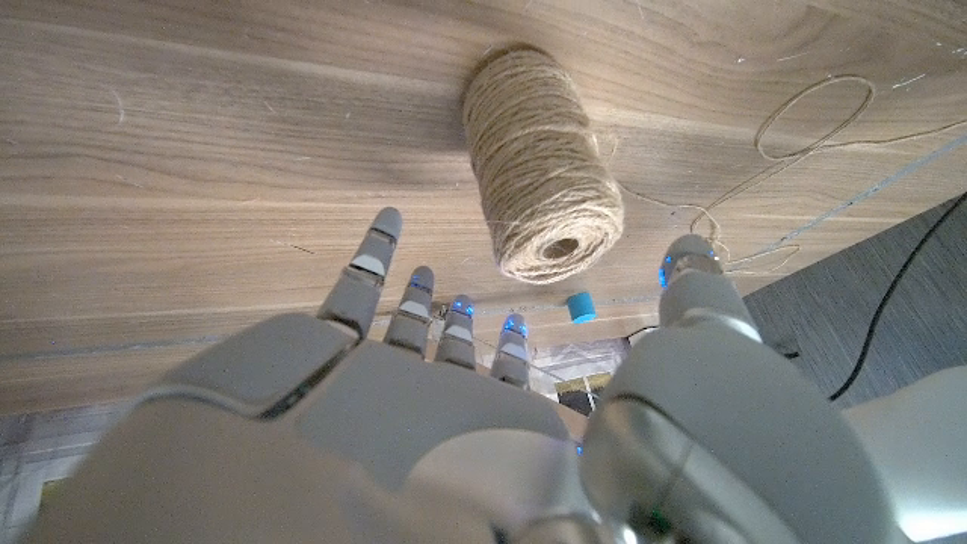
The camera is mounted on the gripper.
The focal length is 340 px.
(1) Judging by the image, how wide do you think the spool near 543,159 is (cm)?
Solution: Probably around 6.3 cm.
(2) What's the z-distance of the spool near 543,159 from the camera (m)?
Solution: Approximately 0.158 m.
